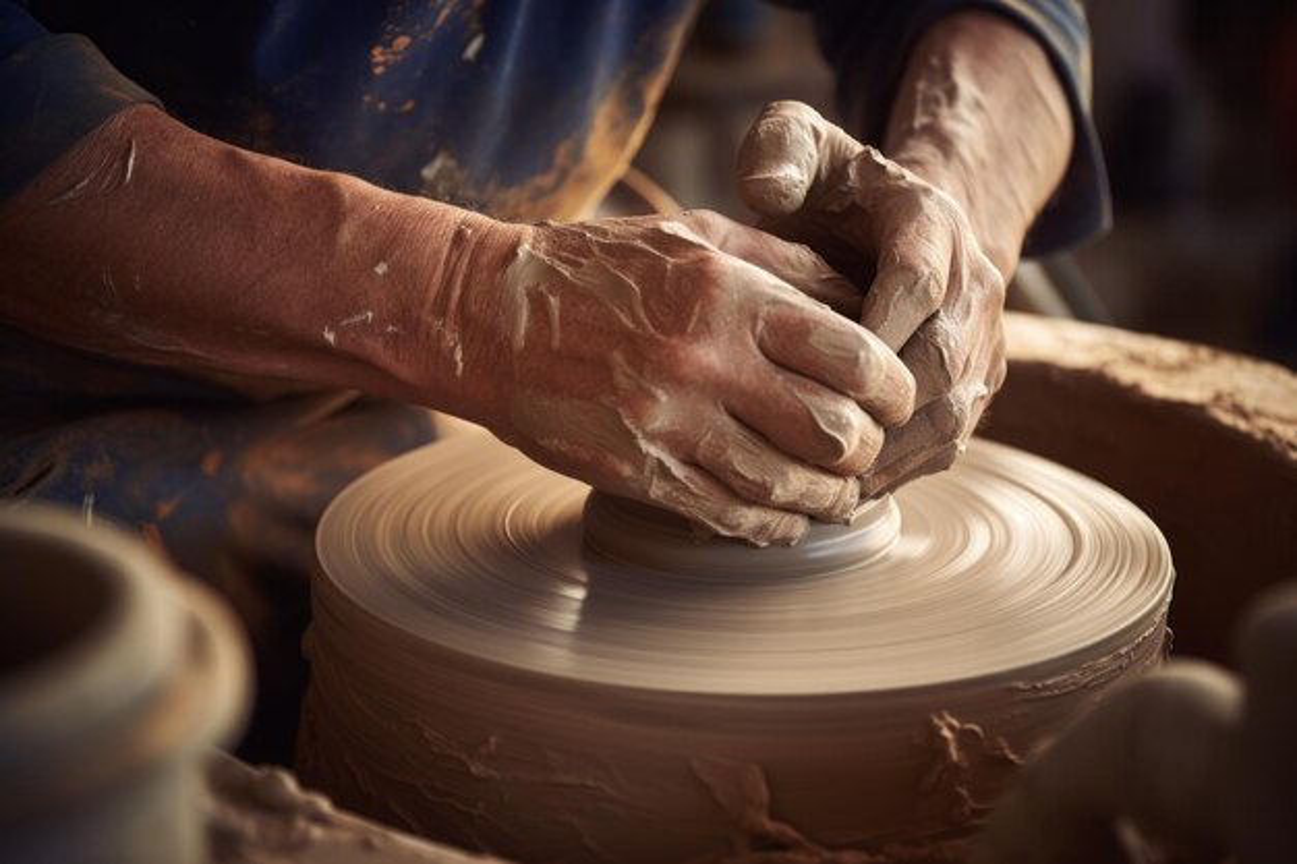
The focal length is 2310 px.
The estimated length of the potter's wheel disc @ (740, 603) is 28 cm.
Seen from the camera, the potter's wheel disc @ (740, 603) lies at a depth of 75 cm.
